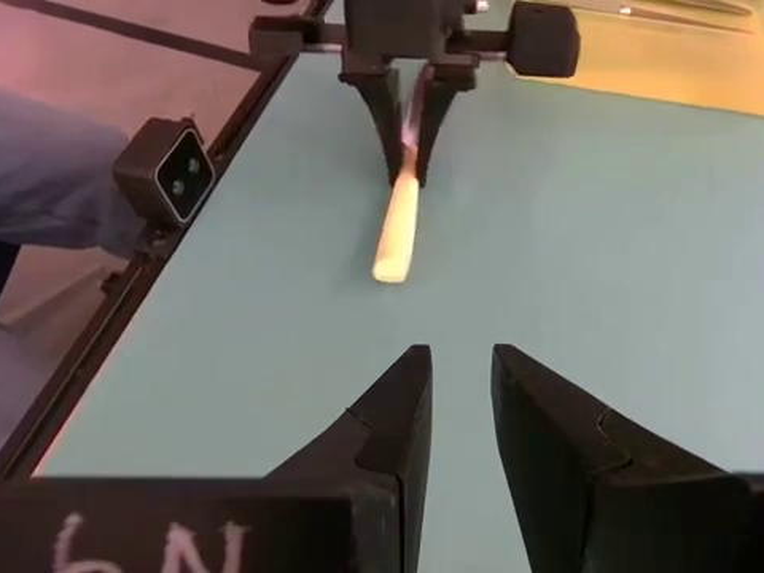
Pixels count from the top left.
forward TCP travel left to the pale yellow handle = 7.1 inches.
the pale yellow handle left-right relation to gripper = Left.
